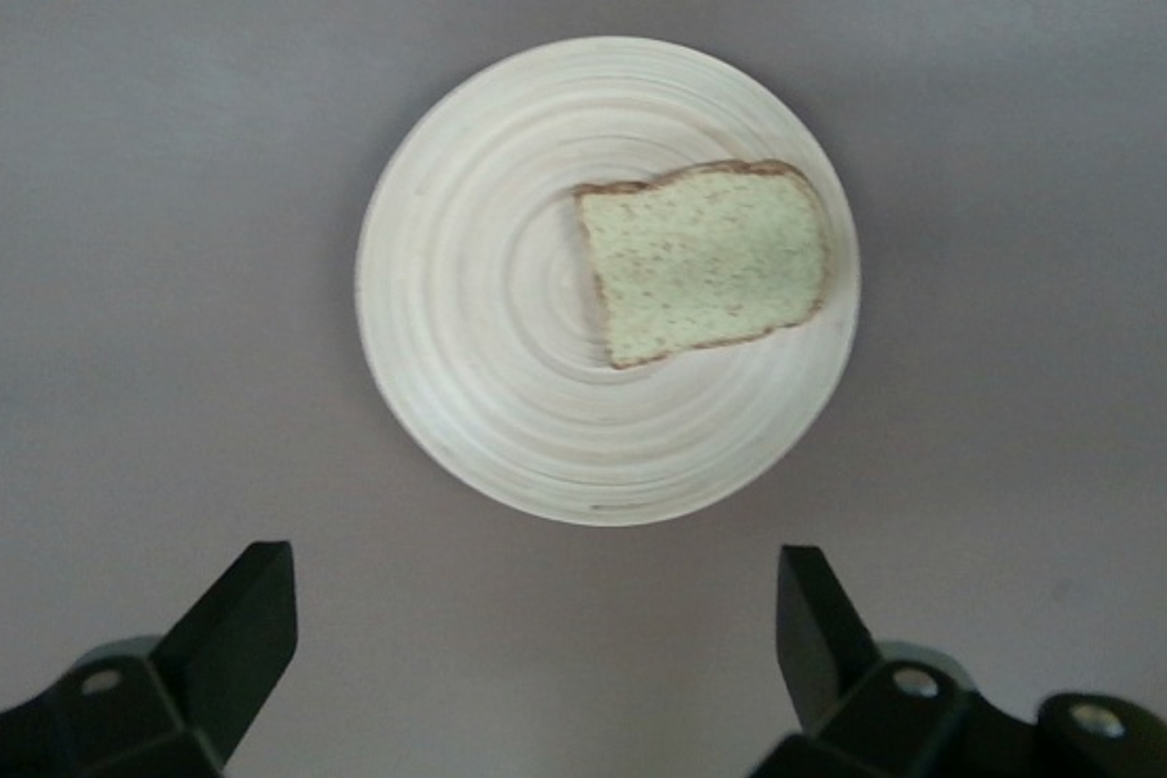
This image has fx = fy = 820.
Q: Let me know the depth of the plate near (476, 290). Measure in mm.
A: Close to 516 mm.
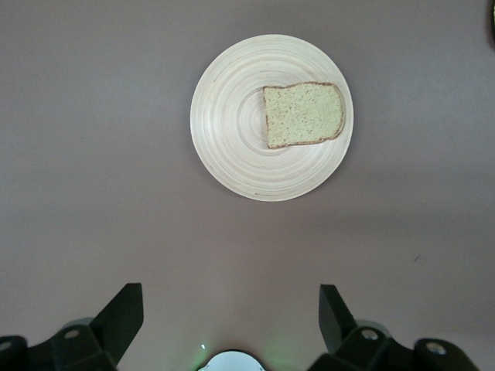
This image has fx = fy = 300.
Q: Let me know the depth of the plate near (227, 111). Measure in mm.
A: Close to 580 mm.
